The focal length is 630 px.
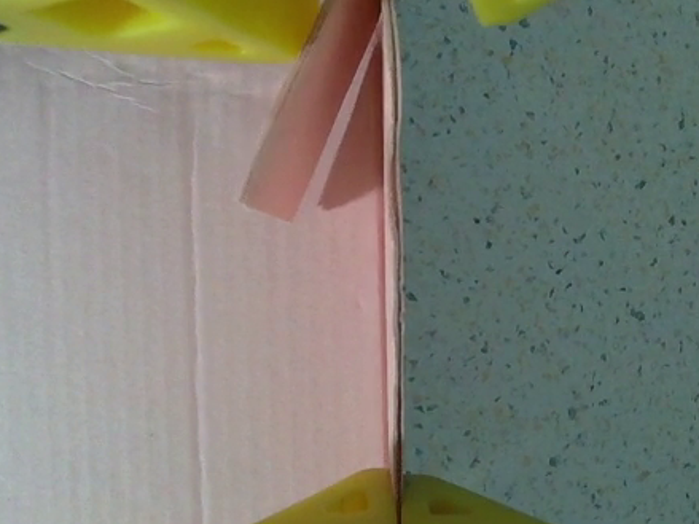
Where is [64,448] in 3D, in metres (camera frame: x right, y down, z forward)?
(-0.063, 0.041, 0.141)

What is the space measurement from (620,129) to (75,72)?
0.171m

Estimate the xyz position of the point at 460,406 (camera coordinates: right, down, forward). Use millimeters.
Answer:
(34, 45, 189)

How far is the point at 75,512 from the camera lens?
0.468 ft

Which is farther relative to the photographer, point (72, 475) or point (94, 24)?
point (72, 475)

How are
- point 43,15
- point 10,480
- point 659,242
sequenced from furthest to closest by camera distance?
point 659,242, point 10,480, point 43,15

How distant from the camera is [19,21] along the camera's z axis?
64 mm

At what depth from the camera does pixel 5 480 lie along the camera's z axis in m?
0.139

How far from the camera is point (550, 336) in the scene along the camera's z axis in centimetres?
20.2

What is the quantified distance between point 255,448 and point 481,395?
0.077 meters

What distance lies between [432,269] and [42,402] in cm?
10.6

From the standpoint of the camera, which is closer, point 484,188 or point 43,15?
point 43,15

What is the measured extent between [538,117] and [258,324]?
0.116 metres

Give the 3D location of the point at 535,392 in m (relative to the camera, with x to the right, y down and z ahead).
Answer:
(0.061, 0.043, 0.200)

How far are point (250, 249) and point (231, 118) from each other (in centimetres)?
3.1

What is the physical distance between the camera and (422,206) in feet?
0.603

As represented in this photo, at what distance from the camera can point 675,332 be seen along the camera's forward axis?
0.738ft

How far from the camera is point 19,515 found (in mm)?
140

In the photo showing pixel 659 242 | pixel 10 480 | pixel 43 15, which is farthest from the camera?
pixel 659 242

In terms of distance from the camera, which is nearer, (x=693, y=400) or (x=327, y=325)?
(x=327, y=325)

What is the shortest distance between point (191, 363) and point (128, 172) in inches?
1.79

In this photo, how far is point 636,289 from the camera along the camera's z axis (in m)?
0.217

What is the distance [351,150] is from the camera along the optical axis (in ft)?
0.493
